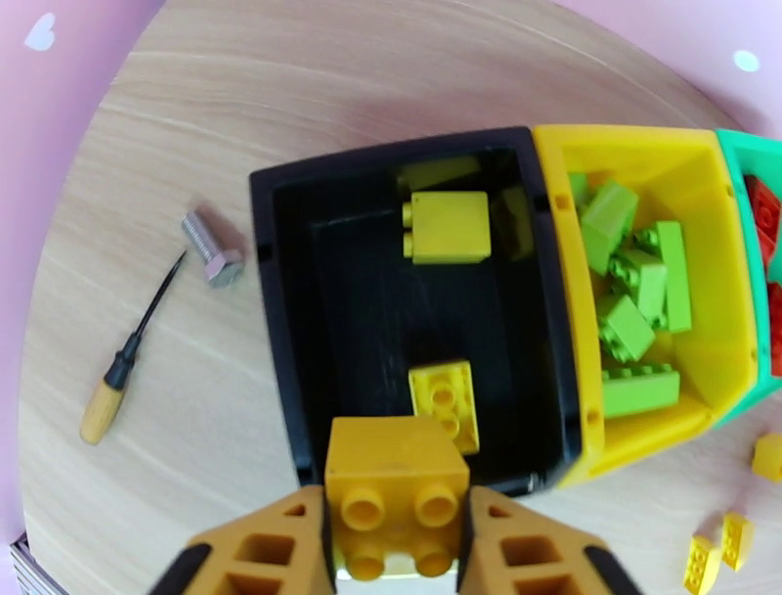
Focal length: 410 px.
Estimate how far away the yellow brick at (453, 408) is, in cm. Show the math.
Physical size ≈ 3.1 cm
Opposite edges: (415, 413), (474, 406)
Size in pixels = √((474 - 415)² + (413 - 406)²) = 59 px
Distance = focal length · physical size / size in pixels = 410 · 3.1 / 59 = 21.5 cm
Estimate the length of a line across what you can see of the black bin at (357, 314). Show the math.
Physical size ≈ 11.7 cm
Opposite edges: (271, 346), (565, 302)
Size in pixels = √((565 - 271)² + (346 - 302)²) = 297 px
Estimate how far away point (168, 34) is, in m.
0.238
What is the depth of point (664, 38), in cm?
20.6
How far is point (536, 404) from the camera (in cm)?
18.7
